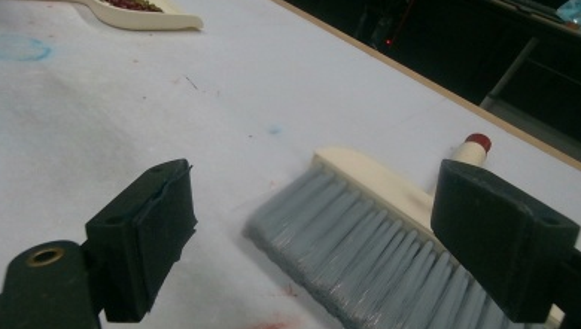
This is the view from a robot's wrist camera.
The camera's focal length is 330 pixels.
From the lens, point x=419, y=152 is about 28.9 centimetres away.
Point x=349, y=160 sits 20.8 centimetres from the camera.
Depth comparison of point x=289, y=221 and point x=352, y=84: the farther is point x=352, y=84.
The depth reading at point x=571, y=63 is 126.3 centimetres.
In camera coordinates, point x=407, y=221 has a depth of 18.1 centimetres.
